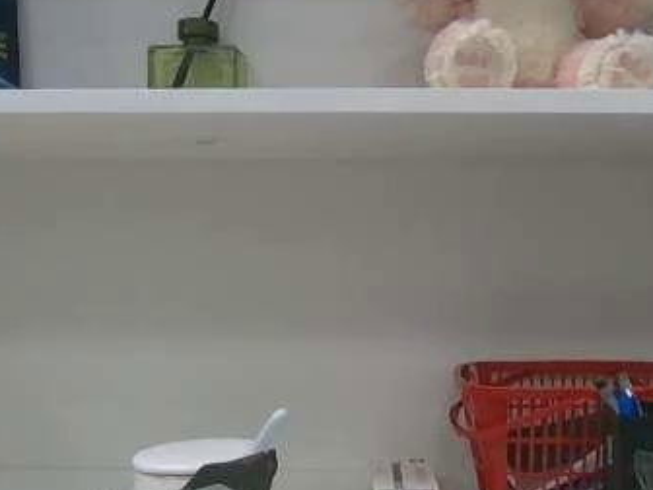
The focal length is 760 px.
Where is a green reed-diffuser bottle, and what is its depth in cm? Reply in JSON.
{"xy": [220, 67], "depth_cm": 73.4}
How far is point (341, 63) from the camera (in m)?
0.774
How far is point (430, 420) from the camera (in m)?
0.782
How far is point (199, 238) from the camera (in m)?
0.778
